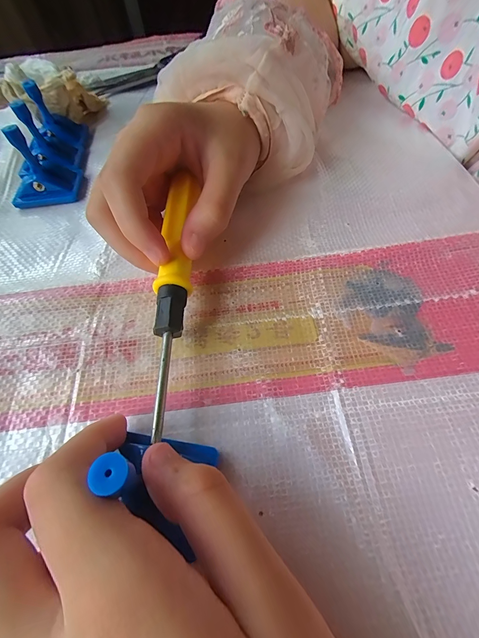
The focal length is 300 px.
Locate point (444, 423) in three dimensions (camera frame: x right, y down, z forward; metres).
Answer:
(0.078, 0.040, 0.119)

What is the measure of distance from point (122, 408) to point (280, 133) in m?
0.170

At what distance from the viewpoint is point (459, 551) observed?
101mm

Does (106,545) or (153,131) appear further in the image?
(153,131)

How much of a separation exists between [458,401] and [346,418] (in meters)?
0.045

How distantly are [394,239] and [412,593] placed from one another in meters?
0.151

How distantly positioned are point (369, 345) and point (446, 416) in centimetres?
3.8

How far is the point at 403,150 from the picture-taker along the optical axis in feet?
0.739

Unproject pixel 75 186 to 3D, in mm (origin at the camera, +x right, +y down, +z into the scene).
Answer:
(-118, -95, 211)

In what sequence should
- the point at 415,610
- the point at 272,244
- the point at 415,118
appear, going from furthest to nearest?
the point at 415,118 → the point at 272,244 → the point at 415,610

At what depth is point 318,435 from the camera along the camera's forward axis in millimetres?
121

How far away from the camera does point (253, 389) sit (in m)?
0.131

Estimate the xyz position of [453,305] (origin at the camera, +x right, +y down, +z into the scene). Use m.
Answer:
(0.101, -0.007, 0.147)

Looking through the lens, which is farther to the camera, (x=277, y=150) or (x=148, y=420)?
(x=277, y=150)

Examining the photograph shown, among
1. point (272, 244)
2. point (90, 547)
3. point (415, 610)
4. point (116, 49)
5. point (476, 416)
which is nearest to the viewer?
point (90, 547)

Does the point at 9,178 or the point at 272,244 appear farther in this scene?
the point at 9,178

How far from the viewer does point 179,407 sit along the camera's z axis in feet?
0.424

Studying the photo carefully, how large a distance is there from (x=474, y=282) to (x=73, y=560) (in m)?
0.186

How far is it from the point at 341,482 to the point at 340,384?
3.6 centimetres

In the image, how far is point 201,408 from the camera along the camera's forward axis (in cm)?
12.8

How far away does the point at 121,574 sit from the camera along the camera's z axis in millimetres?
63

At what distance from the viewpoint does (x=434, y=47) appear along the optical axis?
0.206 meters

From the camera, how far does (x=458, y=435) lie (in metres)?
0.117
